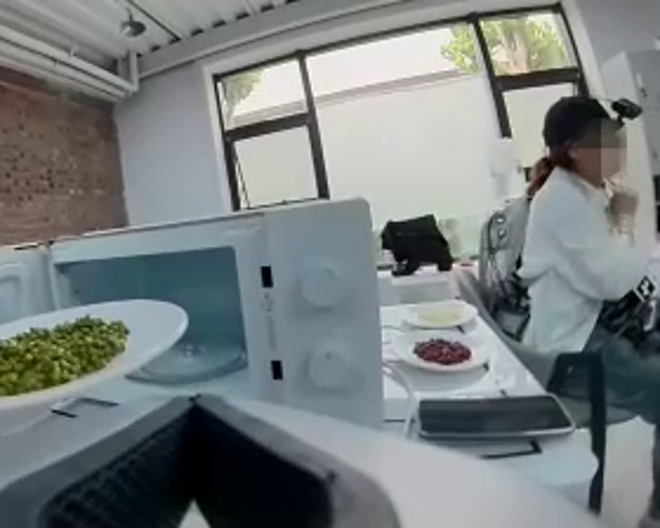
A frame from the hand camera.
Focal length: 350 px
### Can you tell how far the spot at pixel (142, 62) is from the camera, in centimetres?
Depth: 266.2 centimetres.

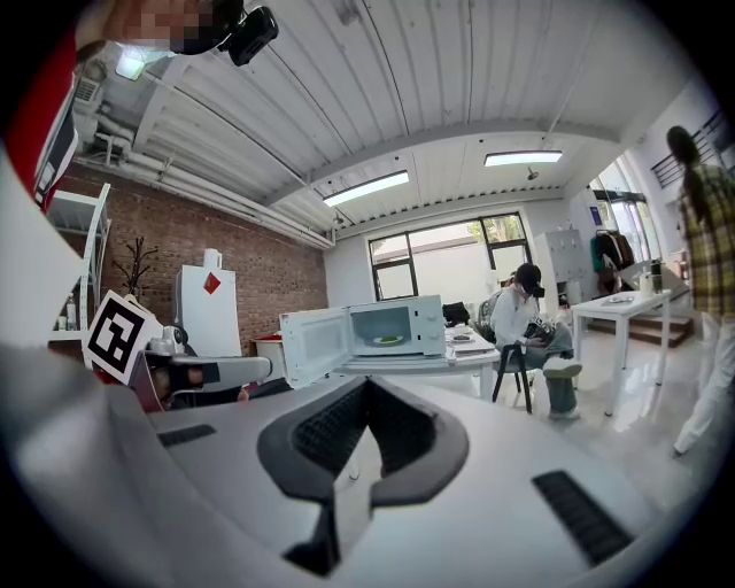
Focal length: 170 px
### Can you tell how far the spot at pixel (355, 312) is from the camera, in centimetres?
Depth: 82.1 centimetres.

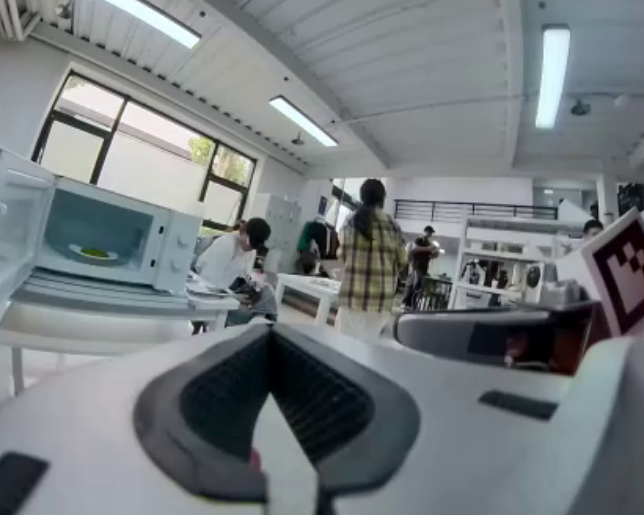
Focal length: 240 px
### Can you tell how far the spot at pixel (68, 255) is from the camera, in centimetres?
Depth: 38.4 centimetres.

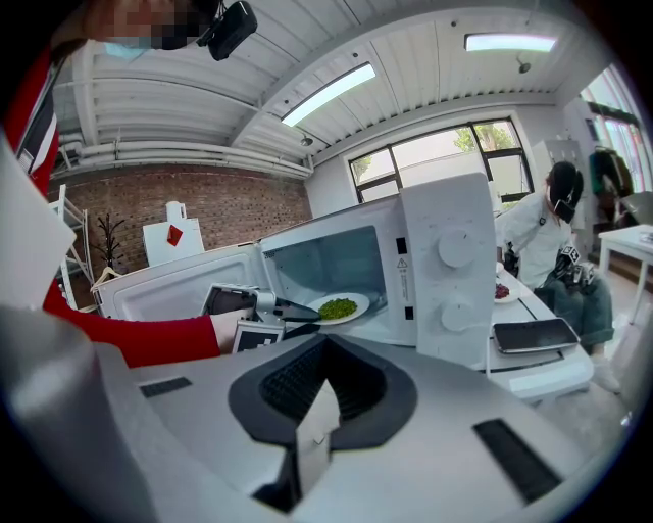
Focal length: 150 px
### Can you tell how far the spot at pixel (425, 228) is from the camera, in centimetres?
Depth: 13.0 centimetres.

